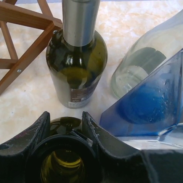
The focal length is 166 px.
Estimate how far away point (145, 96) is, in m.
0.137
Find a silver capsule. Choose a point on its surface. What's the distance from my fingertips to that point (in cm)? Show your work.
Where the fingertips would meet: pixel (67, 115), depth ≈ 14.9 cm
Silver capsule: pixel (80, 23), depth ≈ 12.7 cm
Forward = object depth - fingertip depth = 12.7 - 14.9 = -2.2 cm
Right of the fingertips ≈ 1.0 cm
Down from the fingertips ≈ -7.3 cm
Total distance = sqrt(forward^2 + right^2 + down^2) = sqrt((-2.2)^2 + 1.0^2 + (-7.3)^2) = 7.7 cm
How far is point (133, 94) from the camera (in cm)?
17.0
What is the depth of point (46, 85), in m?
0.377
